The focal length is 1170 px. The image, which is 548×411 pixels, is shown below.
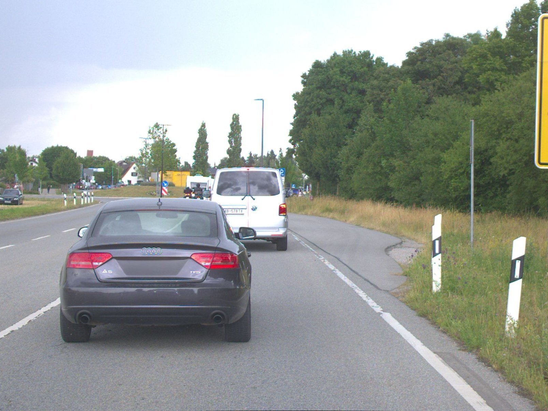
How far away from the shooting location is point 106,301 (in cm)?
1031

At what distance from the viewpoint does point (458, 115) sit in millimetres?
62683

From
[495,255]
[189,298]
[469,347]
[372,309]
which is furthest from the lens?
[495,255]

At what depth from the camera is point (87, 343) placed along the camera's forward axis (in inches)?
434

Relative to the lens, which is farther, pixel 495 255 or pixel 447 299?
pixel 495 255

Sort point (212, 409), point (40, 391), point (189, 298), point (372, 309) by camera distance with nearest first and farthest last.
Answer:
point (212, 409)
point (40, 391)
point (189, 298)
point (372, 309)

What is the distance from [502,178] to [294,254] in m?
28.0

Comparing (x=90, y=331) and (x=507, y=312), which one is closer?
(x=90, y=331)

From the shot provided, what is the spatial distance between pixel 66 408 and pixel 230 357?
2.65 m

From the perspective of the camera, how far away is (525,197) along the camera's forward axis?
47.9 m

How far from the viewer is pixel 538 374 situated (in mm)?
9398

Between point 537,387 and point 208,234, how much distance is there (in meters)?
3.49

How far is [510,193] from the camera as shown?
51.4m

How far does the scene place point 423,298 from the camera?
15895 millimetres

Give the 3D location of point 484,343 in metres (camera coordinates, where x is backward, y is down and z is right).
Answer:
(-10.99, 1.29, 1.97)

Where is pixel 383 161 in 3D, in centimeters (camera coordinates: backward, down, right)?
(-6785, -254, 633)

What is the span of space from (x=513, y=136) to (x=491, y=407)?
39545mm

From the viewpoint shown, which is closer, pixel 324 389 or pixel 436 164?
pixel 324 389

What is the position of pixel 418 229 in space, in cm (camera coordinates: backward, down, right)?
(-4167, 86, 512)

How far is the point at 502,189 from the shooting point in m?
52.5

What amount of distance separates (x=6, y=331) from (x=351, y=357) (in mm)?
3931

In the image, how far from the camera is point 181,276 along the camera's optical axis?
10.3 m

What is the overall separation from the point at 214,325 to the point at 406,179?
180 feet
